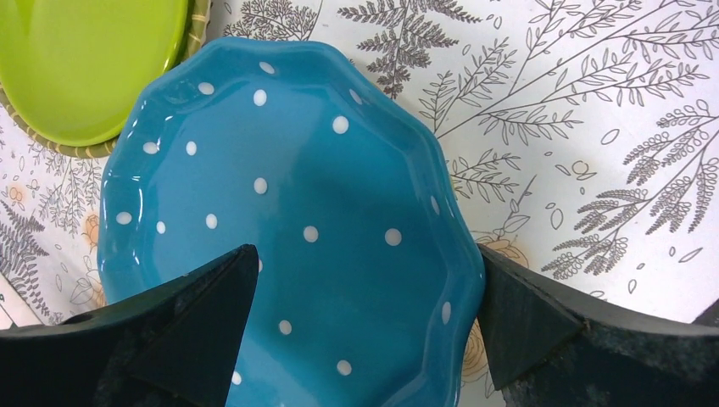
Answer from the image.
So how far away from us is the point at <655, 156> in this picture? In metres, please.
0.15 m
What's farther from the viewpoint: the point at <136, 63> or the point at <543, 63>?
the point at <136, 63>
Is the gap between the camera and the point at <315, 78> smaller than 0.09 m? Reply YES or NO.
NO
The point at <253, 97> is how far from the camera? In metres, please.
0.17 m
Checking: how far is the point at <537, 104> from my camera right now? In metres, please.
0.16 m
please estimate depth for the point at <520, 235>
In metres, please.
0.16 m
